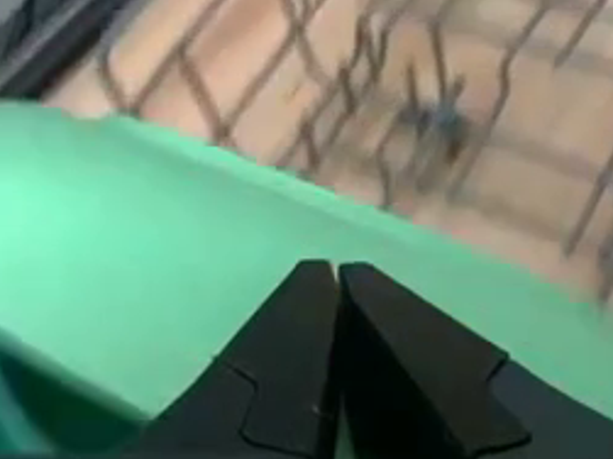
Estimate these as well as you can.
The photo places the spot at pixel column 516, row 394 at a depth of 69 mm.
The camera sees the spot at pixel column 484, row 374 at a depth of 73 mm.
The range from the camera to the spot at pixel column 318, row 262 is 105 mm.
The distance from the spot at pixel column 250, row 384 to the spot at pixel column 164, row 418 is 9 mm.
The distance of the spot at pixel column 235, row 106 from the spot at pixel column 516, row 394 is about 408 mm.
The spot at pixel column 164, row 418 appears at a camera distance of 65 mm.
